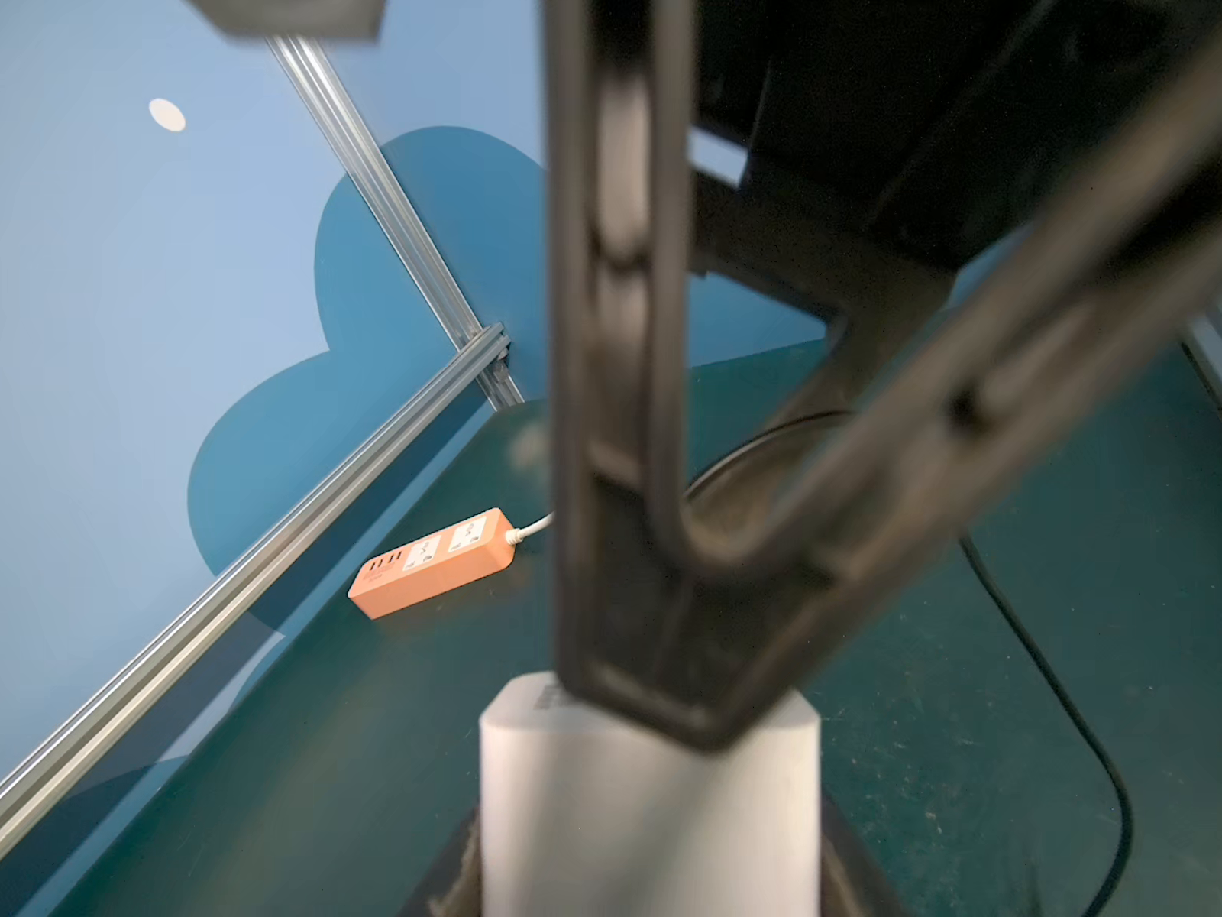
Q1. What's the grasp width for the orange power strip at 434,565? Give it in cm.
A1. 5.0 cm

